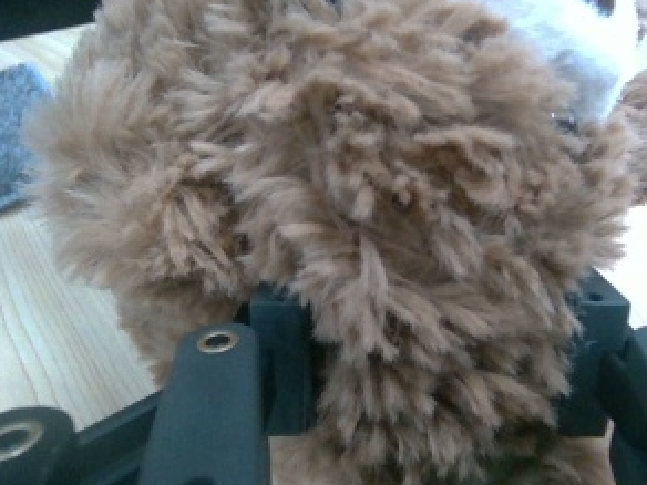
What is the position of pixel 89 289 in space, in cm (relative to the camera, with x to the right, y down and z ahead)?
(-10.9, 2.2, 23.9)

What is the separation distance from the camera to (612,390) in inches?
2.69

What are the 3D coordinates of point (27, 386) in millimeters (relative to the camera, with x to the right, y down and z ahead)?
(-116, 57, 204)

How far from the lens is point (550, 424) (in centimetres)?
7.5

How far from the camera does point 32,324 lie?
22.6 centimetres

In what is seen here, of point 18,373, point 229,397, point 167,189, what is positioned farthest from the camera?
point 18,373

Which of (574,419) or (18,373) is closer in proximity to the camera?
(574,419)

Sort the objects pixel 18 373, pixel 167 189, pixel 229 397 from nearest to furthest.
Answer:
pixel 229 397
pixel 167 189
pixel 18 373

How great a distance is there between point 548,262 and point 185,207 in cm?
6.2

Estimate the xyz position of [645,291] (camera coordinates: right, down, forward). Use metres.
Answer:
(0.165, 0.025, 0.230)

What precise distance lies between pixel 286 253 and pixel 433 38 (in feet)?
0.13

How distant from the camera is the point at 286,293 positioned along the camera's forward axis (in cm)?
7.8

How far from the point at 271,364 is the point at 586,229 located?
0.177 ft

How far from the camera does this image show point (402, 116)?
0.07 m

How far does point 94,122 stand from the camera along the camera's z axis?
3.65 inches

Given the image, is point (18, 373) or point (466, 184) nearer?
point (466, 184)

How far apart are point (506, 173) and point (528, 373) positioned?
32mm

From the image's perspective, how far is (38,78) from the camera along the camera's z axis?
0.37m

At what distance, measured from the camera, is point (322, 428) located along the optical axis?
82mm

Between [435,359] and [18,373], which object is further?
[18,373]

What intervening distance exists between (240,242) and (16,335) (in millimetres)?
183

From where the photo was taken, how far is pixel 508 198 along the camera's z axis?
0.07 metres

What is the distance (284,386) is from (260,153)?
38 millimetres
